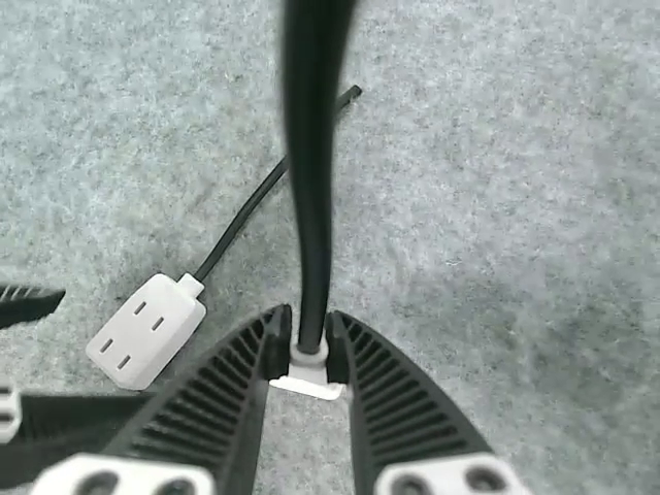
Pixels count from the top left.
Q1. Can you estimate how wide the smooth white plug seen at <140, 339> actually is? I need it in cm.
A1. Maybe 3.3 centimetres.

